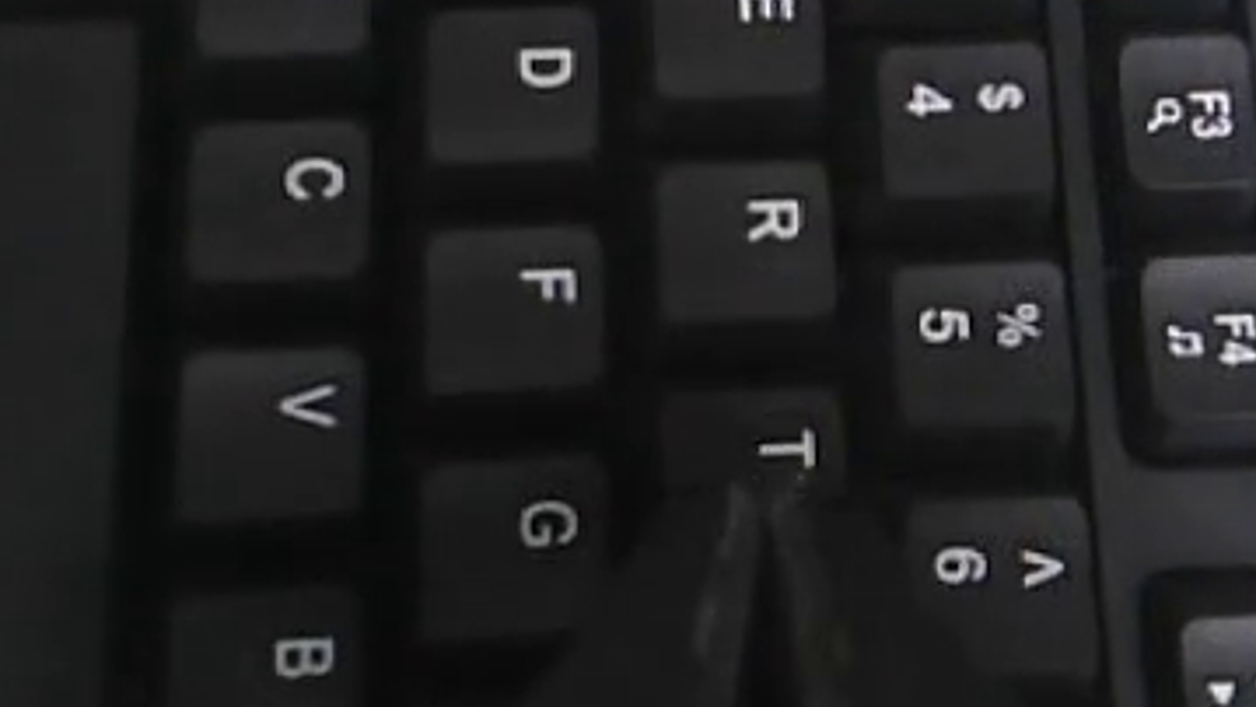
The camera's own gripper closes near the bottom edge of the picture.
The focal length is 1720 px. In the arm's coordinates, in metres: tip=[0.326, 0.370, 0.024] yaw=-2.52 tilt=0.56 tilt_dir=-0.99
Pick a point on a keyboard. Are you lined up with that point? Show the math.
Keyboard: at (488, 1)
Where the gripper would land: (748, 680)
Gap right in the image ≈ -0.024 m
Gap up in the image ≈ 0.058 m
Image right, in the arm's axes = (cos(yaw), sin(yaw)) = (cos(-2.52), sin(-2.52)) = (-0.813, -0.582)
Image up, in the arm's axes = (-sin(yaw), cos(yaw)) = (0.582, -0.813)
Move = gap right · image right + gap up · image up = -0.024 · (-0.813, -0.582) + 0.058 · (0.582, -0.813) = (0.053, -0.033) m
New position = tip + move = (0.326, 0.370) + (0.053, -0.033) = (0.379, 0.337) m
Distance to move = √(0.053² + (-0.033)²) = 0.062 m
Lined up (within 0.02 m)? 0.062 ≥ 0.02, so no
